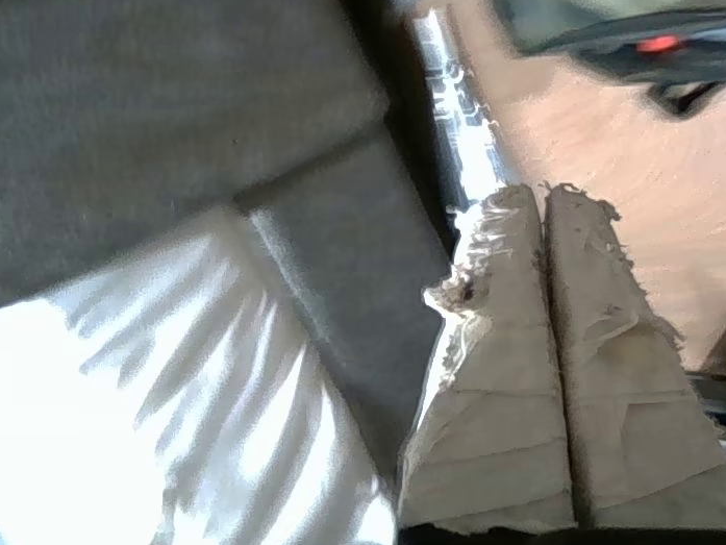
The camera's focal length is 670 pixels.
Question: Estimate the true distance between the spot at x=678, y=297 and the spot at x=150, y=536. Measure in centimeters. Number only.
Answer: 61.1

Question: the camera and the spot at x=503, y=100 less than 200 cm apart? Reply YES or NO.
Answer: YES

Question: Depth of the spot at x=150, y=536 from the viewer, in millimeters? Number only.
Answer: 732

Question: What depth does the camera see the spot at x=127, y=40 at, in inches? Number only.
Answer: 28.3

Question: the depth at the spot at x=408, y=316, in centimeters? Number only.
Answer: 86.4

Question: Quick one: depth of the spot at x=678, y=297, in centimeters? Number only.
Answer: 71.3

